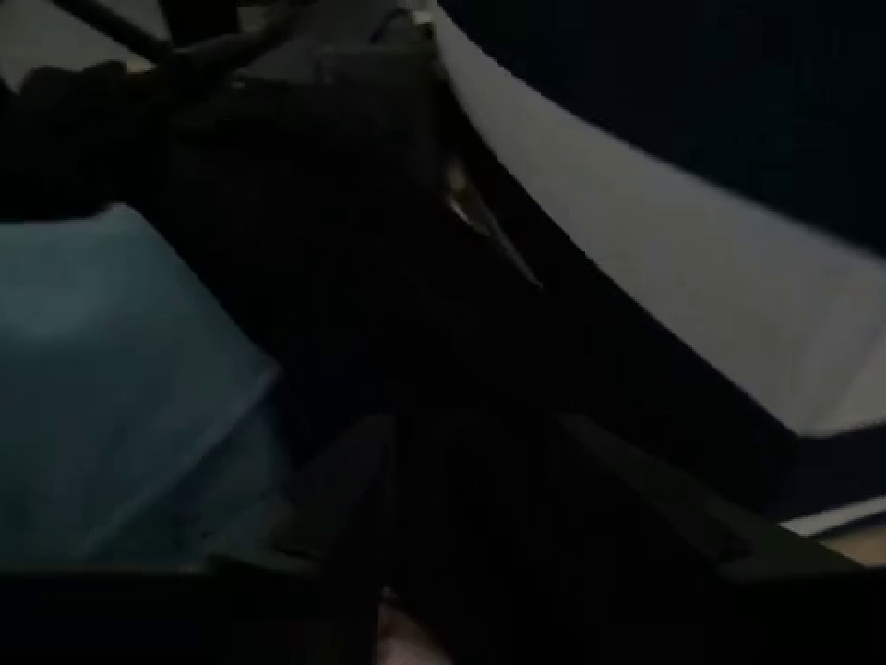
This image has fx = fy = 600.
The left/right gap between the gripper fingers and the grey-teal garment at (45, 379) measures 0.112 m to the left.
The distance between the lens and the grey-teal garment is 0.165 m.
